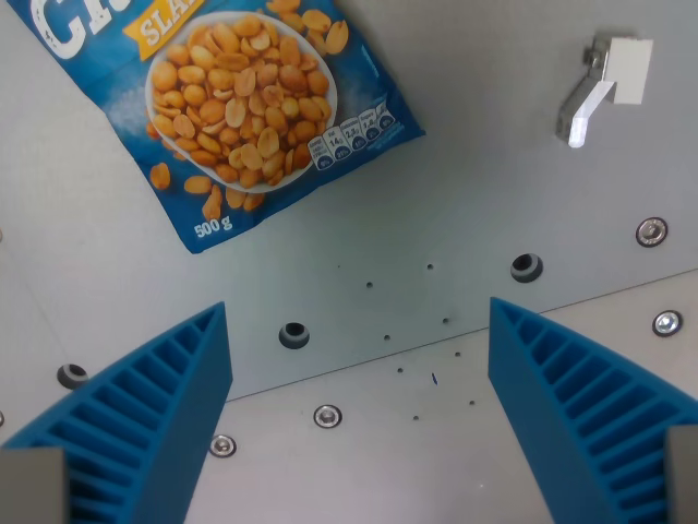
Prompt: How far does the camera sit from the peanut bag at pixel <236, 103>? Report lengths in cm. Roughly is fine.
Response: approx. 32 centimeters

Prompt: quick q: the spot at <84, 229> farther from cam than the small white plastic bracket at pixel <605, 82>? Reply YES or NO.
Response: YES

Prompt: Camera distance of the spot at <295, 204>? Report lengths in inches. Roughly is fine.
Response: approx. 14 inches

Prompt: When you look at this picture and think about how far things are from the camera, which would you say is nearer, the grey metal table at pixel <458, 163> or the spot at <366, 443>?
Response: the grey metal table at pixel <458, 163>

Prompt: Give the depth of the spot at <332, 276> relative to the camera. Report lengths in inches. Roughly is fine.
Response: approx. 15 inches

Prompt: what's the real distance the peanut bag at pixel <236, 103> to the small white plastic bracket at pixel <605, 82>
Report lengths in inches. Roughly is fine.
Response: approx. 7 inches

